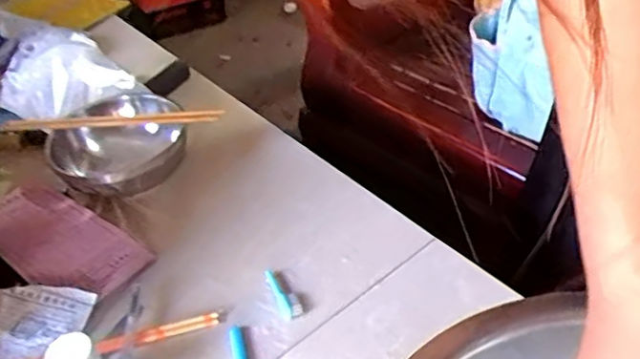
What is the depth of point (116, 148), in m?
0.64
